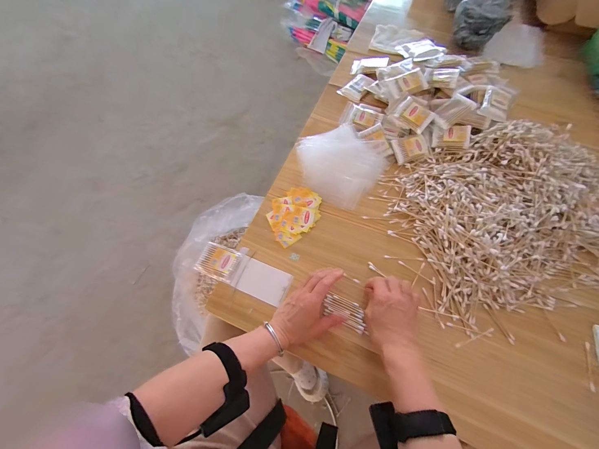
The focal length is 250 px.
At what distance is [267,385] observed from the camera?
17.80 inches

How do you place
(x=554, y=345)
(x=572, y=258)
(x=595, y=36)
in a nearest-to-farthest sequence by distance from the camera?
1. (x=554, y=345)
2. (x=572, y=258)
3. (x=595, y=36)

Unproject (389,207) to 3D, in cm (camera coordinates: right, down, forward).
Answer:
(18.2, -3.5, 51.3)

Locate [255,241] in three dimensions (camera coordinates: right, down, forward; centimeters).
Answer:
(-8.8, 3.3, 50.4)

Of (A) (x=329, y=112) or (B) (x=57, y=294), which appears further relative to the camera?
(B) (x=57, y=294)

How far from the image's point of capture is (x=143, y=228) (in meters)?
1.088

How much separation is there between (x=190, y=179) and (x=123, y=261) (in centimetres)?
44.8

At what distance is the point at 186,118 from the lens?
1.379 meters

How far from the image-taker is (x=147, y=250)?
108.6 cm

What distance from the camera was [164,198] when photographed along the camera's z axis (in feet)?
3.700

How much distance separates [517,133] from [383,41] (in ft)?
1.452

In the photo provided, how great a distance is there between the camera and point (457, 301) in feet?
1.415

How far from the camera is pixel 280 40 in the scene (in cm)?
161.8

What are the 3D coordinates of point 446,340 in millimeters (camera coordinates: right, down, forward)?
(237, 187, 408)

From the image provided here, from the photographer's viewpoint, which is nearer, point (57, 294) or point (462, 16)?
point (462, 16)

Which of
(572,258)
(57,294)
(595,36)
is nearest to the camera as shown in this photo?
(572,258)

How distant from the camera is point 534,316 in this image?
16.34 inches

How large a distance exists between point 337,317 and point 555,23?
3.170 ft

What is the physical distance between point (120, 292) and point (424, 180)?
1.187 metres

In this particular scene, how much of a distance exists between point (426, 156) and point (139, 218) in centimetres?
110.9

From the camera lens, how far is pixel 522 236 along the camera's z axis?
438mm

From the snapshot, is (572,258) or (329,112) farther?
(329,112)

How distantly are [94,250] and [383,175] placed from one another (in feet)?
3.811
